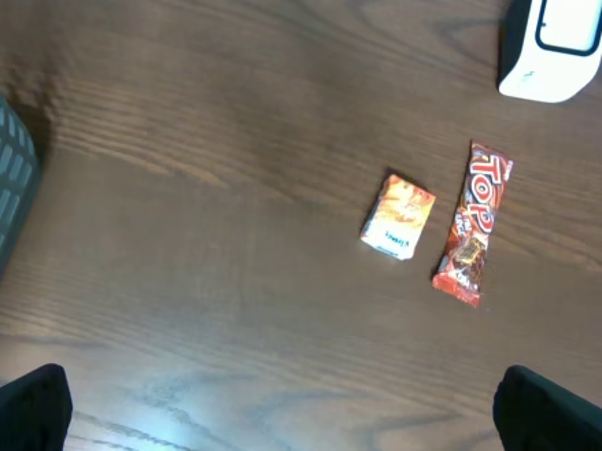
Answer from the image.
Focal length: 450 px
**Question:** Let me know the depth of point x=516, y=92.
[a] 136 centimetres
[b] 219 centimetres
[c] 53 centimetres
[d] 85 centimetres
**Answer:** [c] 53 centimetres

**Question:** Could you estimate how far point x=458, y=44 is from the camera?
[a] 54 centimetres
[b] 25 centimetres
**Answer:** [a] 54 centimetres

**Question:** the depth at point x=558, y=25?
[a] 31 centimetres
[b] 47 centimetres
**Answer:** [b] 47 centimetres

